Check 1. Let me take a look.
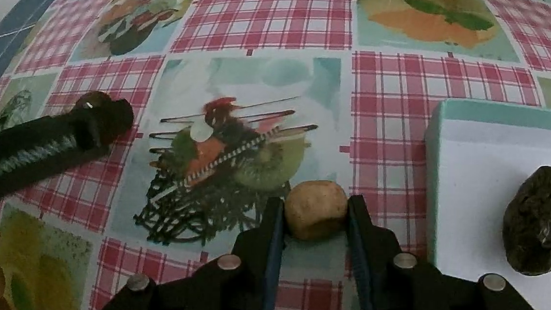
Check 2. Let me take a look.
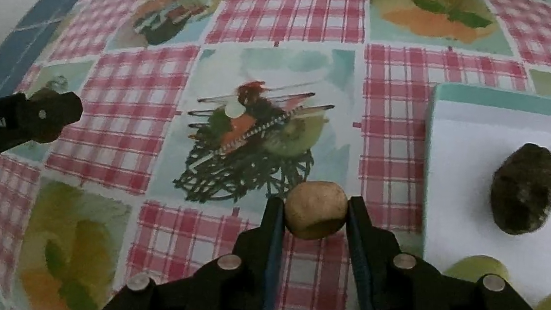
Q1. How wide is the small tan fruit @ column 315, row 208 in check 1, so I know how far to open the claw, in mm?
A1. Approximately 23 mm

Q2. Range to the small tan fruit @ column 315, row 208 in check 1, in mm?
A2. Approximately 107 mm

